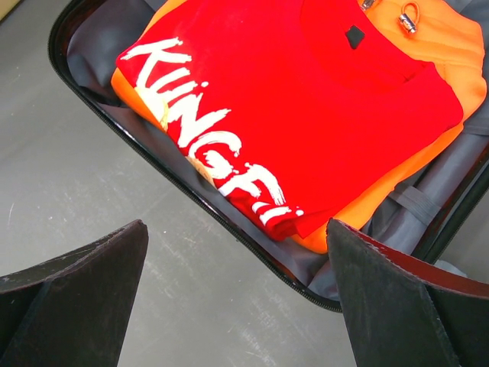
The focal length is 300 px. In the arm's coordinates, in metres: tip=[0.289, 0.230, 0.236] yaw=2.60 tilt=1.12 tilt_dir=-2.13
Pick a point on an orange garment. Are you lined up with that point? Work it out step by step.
Orange garment: at (447, 38)
Going straight down, the gripper lands at: (232, 247)
Offset right in the picture ≈ 0.216 m
Offset up in the picture ≈ 0.204 m
Picture right, in the arm's axes = (cos(yaw), sin(yaw)) = (cos(2.60), sin(2.60)) = (-0.857, 0.516)
Picture up, in the arm's axes = (-sin(yaw), cos(yaw)) = (-0.516, -0.857)
Move = offset right × picture right + offset up × picture up = 0.216 × (-0.857, 0.516) + 0.204 × (-0.516, -0.857) = (-0.290, -0.063) m
Target = tip + move = (0.289, 0.230) + (-0.290, -0.063) = (-0.001, 0.167) m
Length of the move = √((-0.290)² + (-0.063)²) = 0.297 m
Lined up (within 0.02 m)? 0.297 ≥ 0.02, so no
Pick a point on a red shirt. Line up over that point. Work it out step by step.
Red shirt: at (298, 112)
Going straight down, the gripper lands at: (232, 247)
Offset right in the picture ≈ 0.057 m
Offset up in the picture ≈ 0.115 m
Picture right, in the arm's axes = (cos(yaw), sin(yaw)) = (cos(2.60), sin(2.60)) = (-0.857, 0.516)
Picture up, in the arm's axes = (-sin(yaw), cos(yaw)) = (-0.516, -0.857)
Move = offset right × picture right + offset up × picture up = 0.057 × (-0.857, 0.516) + 0.115 × (-0.516, -0.857) = (-0.108, -0.069) m
Target = tip + move = (0.289, 0.230) + (-0.108, -0.069) = (0.181, 0.161) m
Length of the move = √((-0.108)² + (-0.069)²) = 0.128 m
Lined up before moving (within 0.02 m)? 0.128 ≥ 0.02, so no
